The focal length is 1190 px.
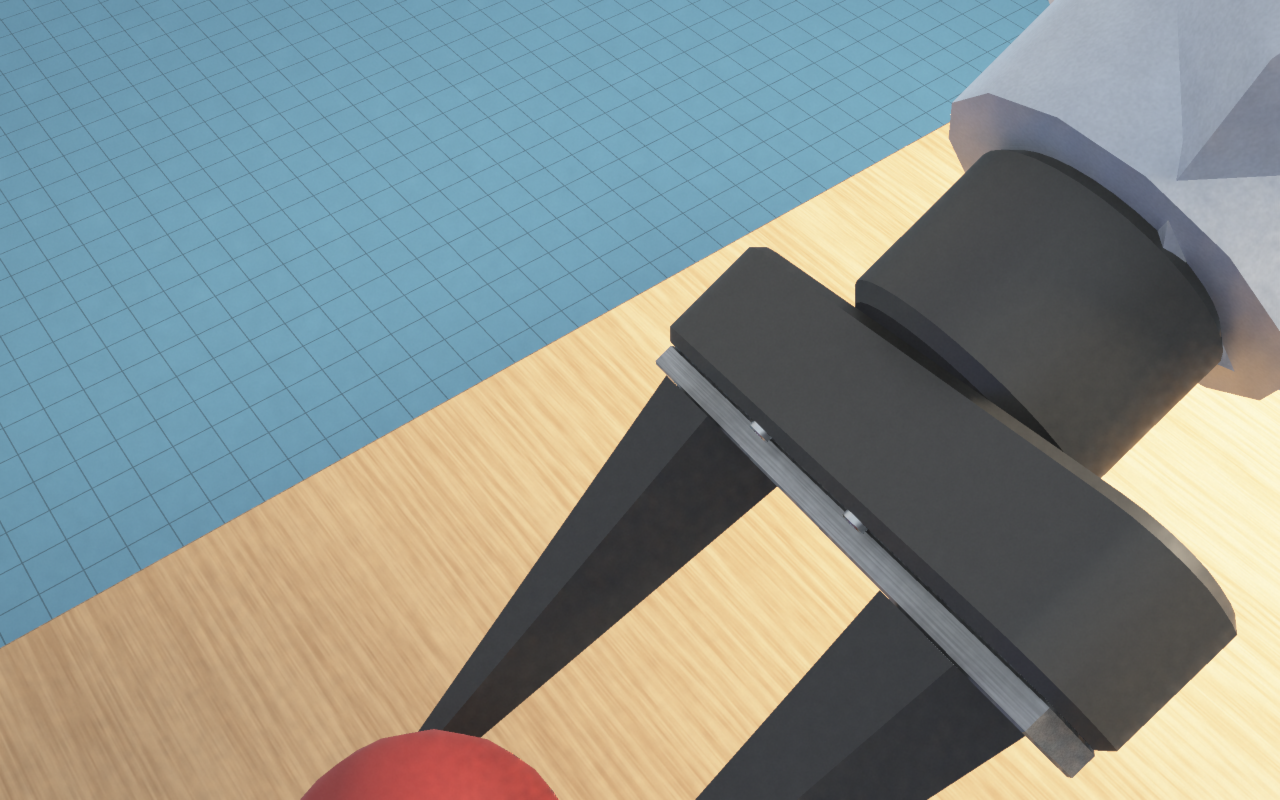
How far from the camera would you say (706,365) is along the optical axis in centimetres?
25.3

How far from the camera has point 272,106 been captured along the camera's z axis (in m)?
1.555

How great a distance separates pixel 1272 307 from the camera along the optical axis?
7.67 inches

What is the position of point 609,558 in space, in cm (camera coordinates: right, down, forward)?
(-0.7, 3.4, 25.5)

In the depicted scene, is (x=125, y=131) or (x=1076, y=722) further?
(x=125, y=131)

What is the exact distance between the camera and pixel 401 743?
231 millimetres

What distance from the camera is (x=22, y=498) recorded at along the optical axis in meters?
1.161

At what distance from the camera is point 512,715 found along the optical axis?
0.385 m

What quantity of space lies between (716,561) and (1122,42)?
25.7 cm

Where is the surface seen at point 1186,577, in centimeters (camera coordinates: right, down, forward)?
(7.9, 2.6, 17.2)

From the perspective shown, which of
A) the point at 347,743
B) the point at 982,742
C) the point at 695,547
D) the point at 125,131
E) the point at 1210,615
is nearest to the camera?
the point at 1210,615

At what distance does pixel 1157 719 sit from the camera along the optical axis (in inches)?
15.25

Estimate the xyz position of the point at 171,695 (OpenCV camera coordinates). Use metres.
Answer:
(-0.152, 0.096, 0.387)

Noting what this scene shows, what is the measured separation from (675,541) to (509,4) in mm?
1582

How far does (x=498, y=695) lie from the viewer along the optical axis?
0.853 feet

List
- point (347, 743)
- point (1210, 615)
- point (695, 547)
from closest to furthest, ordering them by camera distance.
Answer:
1. point (1210, 615)
2. point (695, 547)
3. point (347, 743)

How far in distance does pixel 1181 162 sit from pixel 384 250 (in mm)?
1266

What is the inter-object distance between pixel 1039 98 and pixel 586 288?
1159 millimetres

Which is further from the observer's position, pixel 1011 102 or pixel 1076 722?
pixel 1011 102

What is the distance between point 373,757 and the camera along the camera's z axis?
228 mm

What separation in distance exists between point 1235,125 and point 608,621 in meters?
0.157

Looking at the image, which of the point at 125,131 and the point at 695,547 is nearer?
the point at 695,547

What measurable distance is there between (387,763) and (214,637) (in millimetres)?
201
